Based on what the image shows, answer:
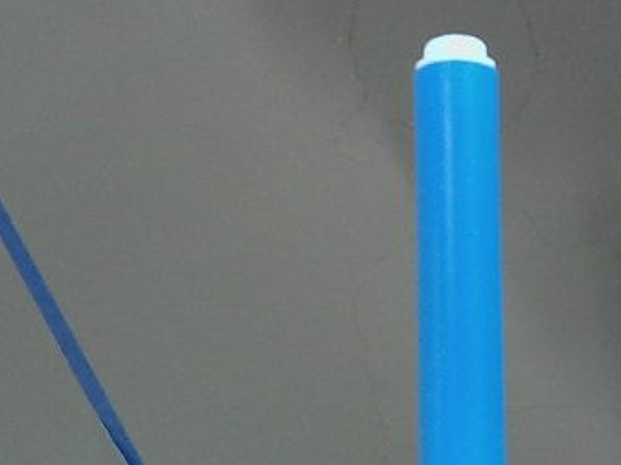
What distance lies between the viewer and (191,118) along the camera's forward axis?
1.044ft

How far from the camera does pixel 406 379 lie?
317 millimetres

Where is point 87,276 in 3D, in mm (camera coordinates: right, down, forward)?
(-91, 17, 360)

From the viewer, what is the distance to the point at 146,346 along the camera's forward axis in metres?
0.359

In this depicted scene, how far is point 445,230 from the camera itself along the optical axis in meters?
0.143

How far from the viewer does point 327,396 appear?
13.08 inches

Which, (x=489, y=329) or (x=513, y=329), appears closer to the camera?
(x=489, y=329)

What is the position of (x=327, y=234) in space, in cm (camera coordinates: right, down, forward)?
(0.7, 0.1, 31.1)

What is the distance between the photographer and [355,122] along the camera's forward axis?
11.56 inches

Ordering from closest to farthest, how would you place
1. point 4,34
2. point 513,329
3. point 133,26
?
point 513,329
point 133,26
point 4,34

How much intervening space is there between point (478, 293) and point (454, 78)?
3.7cm

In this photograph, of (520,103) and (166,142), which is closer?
(520,103)

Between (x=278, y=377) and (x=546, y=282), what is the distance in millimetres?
114

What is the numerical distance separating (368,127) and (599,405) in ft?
0.410

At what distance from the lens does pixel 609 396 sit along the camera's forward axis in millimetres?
288

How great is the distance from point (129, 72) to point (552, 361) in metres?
0.187

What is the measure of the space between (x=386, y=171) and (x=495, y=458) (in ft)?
0.535

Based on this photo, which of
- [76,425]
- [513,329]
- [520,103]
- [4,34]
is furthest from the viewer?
[76,425]

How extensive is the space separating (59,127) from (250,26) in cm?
9.4

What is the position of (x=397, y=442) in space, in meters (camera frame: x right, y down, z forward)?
(0.033, 0.079, 0.326)

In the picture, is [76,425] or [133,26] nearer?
[133,26]

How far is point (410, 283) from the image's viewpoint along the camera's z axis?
0.998 feet

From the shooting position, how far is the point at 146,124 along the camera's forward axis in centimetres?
32.6
